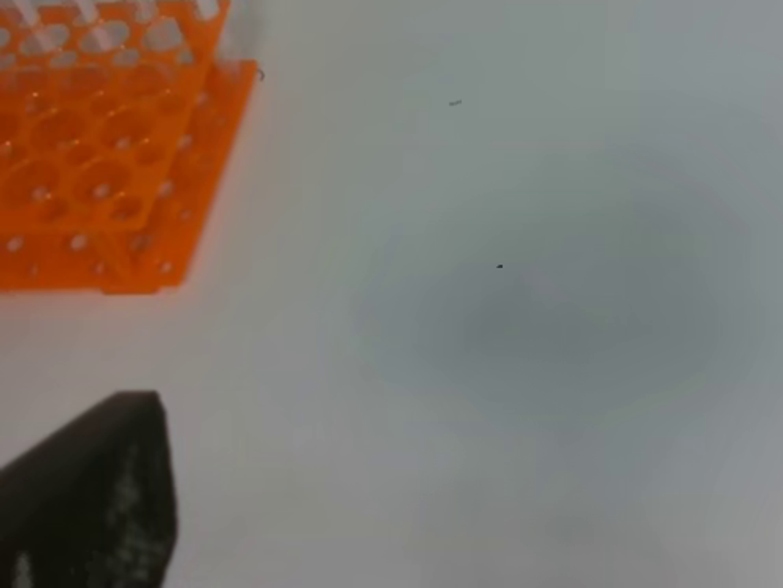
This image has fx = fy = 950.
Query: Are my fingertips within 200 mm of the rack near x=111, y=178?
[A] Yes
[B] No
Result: B
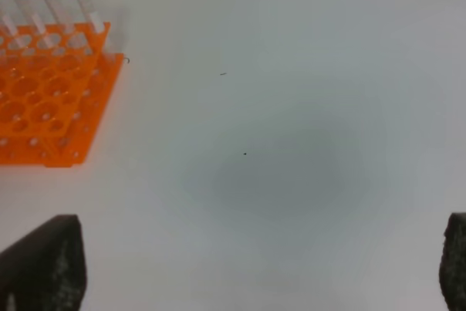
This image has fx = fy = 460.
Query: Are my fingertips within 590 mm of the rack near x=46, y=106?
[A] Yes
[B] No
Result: A
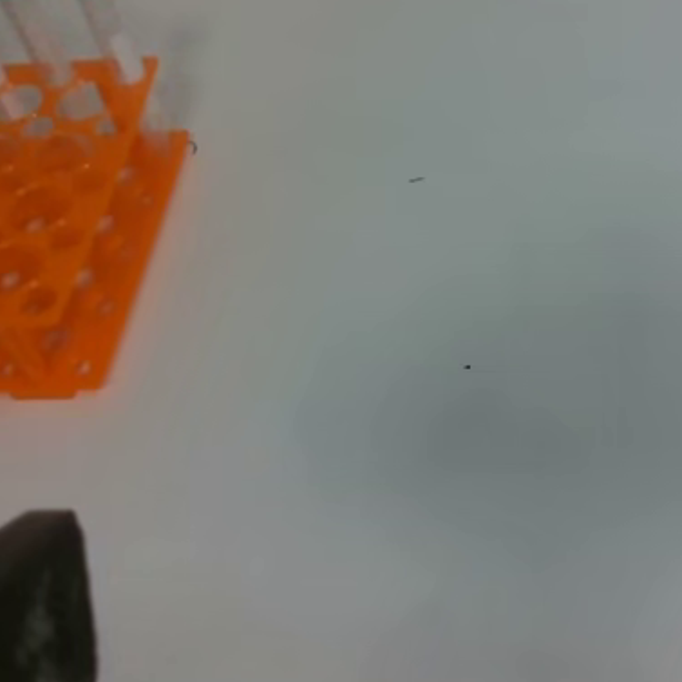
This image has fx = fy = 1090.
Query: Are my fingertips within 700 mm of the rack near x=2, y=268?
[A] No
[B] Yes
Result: B
